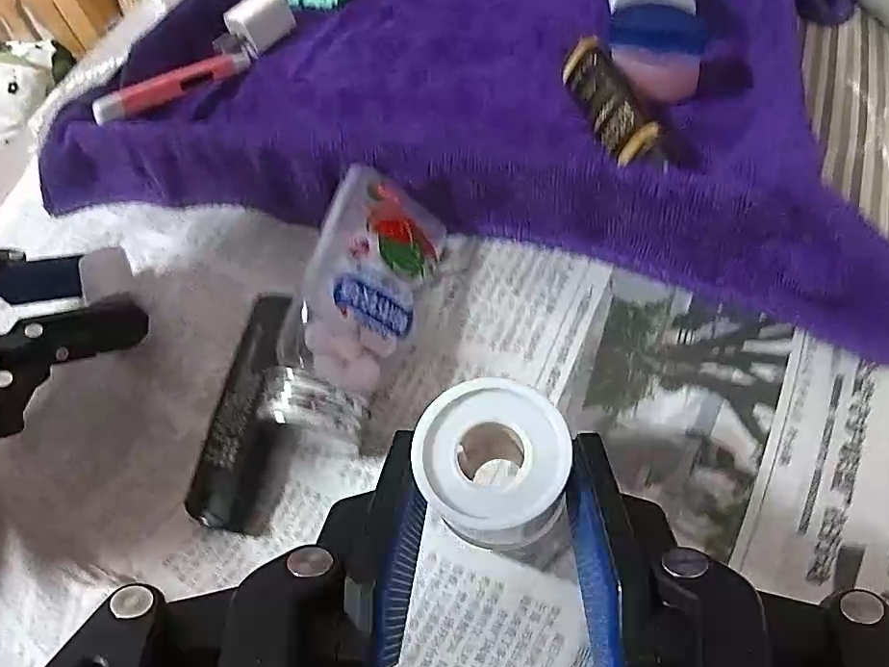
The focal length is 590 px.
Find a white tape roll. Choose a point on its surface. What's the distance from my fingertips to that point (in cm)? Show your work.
Where the fingertips would meet: at (503, 463), depth ≈ 12.9 cm
White tape roll: at (493, 442), depth ≈ 10.9 cm
Forward = object depth - fingertip depth = 10.9 - 12.9 = -2.0 cm
Right of the fingertips ≈ -0.2 cm
Down from the fingertips ≈ -1.0 cm
Straight-line distance = √(forward² + right² + down²) = √((-2.0)² + (-0.2)² + (-1.0)²) = 2.2 cm
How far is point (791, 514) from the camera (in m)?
0.133
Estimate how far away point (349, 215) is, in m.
0.165
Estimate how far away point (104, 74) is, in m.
0.341
